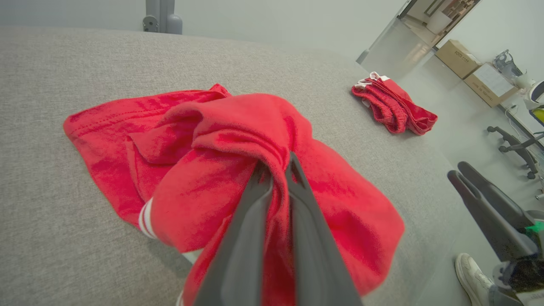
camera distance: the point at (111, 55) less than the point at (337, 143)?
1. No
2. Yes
2. Yes
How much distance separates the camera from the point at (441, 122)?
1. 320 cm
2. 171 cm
2. 171 cm
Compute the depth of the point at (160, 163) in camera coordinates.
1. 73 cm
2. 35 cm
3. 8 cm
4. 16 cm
4. 16 cm
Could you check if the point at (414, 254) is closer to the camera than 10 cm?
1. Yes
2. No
2. No
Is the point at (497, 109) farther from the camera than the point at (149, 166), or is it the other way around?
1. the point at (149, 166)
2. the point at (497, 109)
2. the point at (497, 109)
